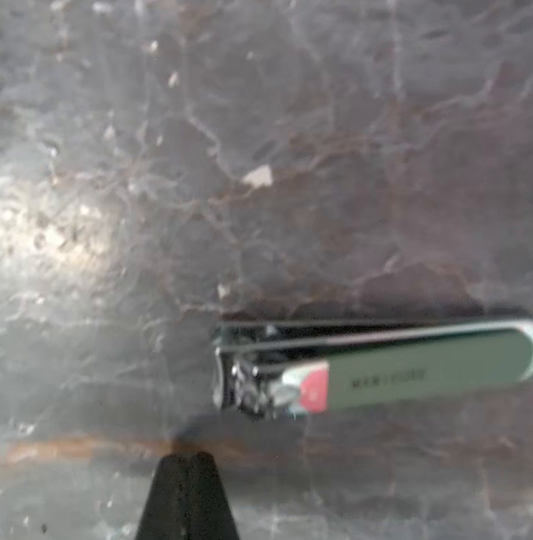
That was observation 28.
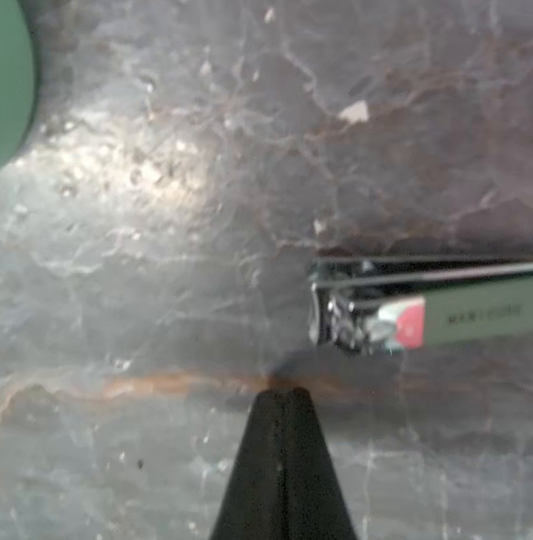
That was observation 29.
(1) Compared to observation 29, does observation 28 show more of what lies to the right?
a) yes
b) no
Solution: a
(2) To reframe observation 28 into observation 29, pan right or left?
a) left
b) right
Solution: a
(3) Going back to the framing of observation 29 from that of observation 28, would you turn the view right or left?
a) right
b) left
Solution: b
